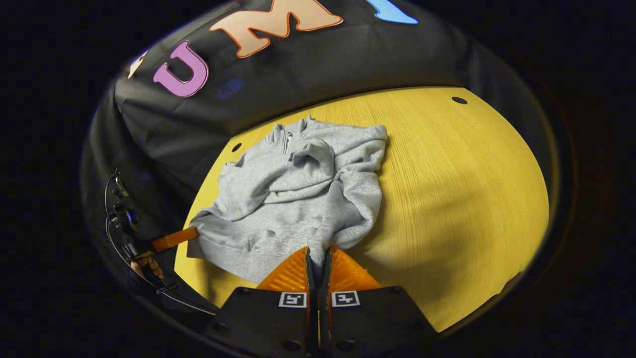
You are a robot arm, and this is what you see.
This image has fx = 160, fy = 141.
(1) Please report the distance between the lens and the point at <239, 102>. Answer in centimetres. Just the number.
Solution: 48.3
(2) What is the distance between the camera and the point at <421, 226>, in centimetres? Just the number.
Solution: 18.2
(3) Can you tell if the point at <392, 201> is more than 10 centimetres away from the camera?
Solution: Yes.
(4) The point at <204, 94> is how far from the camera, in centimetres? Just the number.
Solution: 40.2
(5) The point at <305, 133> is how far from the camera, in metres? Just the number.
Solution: 0.385
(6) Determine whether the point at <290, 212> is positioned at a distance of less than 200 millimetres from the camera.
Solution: No.
